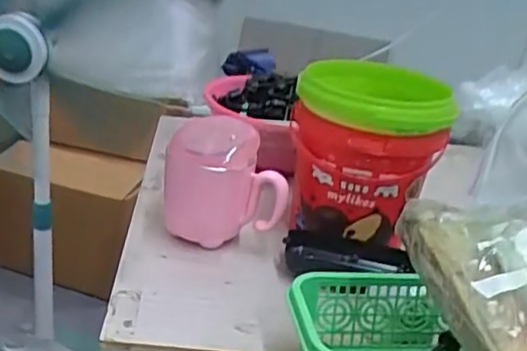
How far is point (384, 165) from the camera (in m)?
0.515
